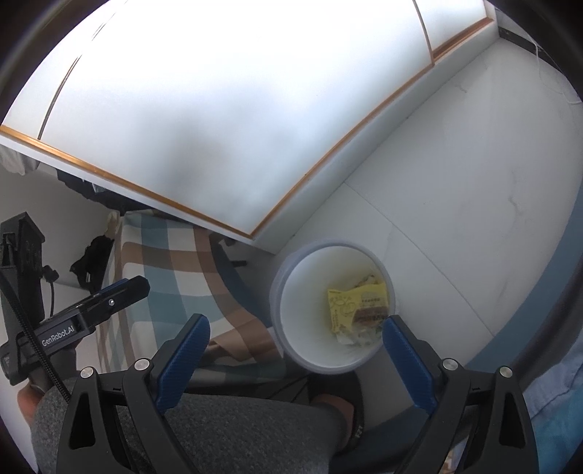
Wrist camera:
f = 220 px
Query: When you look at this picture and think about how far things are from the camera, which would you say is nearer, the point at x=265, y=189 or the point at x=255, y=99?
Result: The point at x=255, y=99
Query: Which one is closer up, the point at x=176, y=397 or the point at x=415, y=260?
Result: The point at x=176, y=397
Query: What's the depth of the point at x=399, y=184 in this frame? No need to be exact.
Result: Approximately 39 cm
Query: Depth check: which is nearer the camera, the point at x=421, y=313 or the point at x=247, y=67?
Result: The point at x=247, y=67
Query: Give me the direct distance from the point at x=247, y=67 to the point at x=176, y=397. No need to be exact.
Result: Approximately 34 cm
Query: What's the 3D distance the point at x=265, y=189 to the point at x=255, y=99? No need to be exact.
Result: Approximately 17 cm
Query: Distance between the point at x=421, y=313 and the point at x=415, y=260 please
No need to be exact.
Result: Approximately 9 cm
